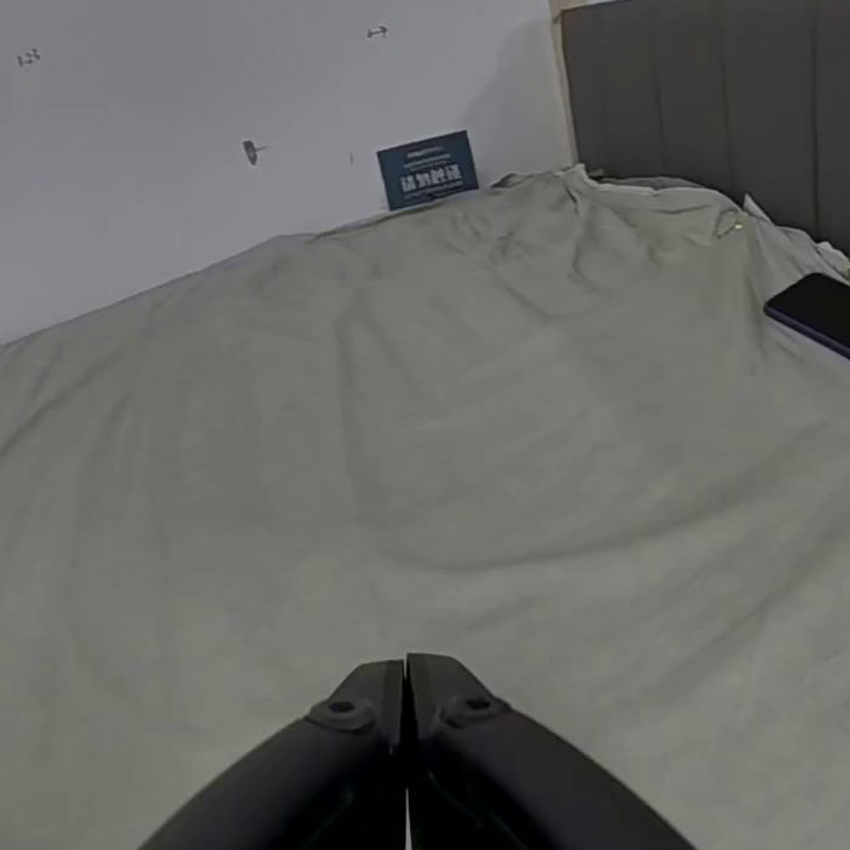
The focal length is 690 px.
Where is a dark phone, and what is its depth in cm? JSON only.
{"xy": [824, 310], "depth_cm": 54.5}
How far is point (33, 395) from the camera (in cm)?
79.0
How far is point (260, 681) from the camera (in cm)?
35.6
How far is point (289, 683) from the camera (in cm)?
35.2
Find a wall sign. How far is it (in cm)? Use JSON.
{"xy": [437, 168], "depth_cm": 126.1}
